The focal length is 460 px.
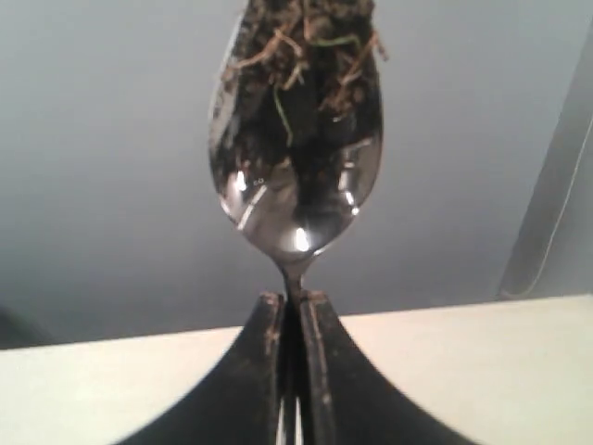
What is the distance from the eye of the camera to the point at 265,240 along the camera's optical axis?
0.111 metres

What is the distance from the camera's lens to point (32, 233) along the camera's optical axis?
81.8 centimetres

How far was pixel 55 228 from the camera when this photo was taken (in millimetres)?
816

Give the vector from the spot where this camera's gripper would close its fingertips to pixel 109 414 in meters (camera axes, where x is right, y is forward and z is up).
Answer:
(-0.191, 0.357, -0.187)

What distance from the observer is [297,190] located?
0.109 m

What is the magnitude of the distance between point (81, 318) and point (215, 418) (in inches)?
40.13

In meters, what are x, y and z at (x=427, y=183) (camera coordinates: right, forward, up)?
(0.236, 0.817, 0.036)

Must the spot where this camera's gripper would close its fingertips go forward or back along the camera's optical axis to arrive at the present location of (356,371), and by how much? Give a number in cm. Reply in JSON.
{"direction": "back", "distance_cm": 4.1}

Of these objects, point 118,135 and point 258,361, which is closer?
point 258,361

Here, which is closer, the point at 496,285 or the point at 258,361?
the point at 258,361

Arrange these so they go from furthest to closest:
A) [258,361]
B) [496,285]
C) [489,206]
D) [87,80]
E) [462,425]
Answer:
1. [496,285]
2. [489,206]
3. [87,80]
4. [462,425]
5. [258,361]

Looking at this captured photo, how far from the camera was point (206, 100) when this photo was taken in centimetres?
71.9

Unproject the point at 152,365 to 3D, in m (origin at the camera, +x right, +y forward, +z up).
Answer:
(-0.163, 0.524, -0.185)

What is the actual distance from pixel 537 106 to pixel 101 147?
70.7 centimetres

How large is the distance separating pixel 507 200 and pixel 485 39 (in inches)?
12.49

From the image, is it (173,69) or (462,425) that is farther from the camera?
(173,69)

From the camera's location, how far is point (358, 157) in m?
0.110

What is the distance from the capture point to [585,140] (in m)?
0.733

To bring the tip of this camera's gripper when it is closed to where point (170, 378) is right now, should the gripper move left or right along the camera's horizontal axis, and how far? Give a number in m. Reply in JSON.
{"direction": "left", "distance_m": 0.138}

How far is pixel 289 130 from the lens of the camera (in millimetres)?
105

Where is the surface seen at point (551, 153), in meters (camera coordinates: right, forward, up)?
(0.443, 0.796, 0.086)

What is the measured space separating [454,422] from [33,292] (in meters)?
0.806

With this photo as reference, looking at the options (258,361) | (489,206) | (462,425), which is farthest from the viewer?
(489,206)

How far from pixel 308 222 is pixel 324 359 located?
36 mm

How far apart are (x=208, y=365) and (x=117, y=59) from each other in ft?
1.476

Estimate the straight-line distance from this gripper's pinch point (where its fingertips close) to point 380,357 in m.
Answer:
0.437

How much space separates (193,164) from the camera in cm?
77.6
